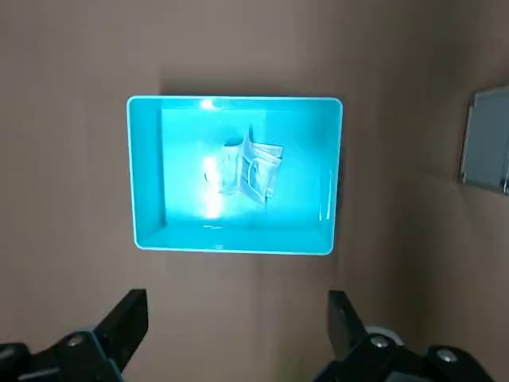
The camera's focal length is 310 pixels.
Measured from the fingertips, the used mask @ [253, 169] is 42.2 centimeters away.
